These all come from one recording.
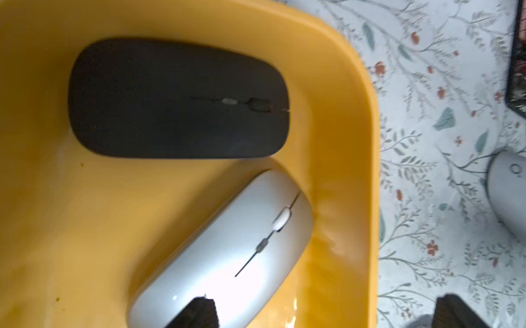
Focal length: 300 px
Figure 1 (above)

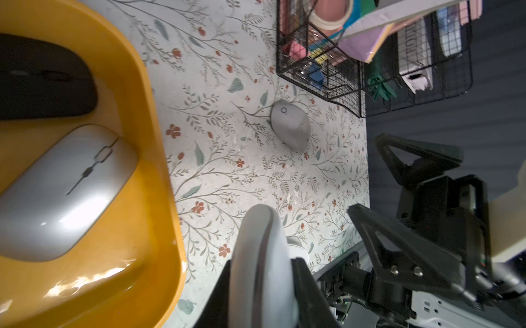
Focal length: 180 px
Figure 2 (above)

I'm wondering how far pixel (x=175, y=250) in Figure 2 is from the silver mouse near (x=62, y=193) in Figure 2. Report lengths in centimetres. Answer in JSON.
{"estimate_cm": 9.5}

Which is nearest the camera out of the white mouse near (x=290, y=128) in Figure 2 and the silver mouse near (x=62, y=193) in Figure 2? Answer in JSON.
{"estimate": "silver mouse"}

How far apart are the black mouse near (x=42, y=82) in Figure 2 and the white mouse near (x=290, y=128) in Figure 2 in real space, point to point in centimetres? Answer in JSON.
{"estimate_cm": 28.8}

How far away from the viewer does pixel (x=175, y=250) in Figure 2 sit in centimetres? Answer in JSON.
{"estimate_cm": 16.5}

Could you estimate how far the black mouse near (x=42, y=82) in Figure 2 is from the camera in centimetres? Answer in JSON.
{"estimate_cm": 13.9}

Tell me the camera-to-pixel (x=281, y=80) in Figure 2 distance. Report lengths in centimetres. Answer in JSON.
{"estimate_cm": 36.2}

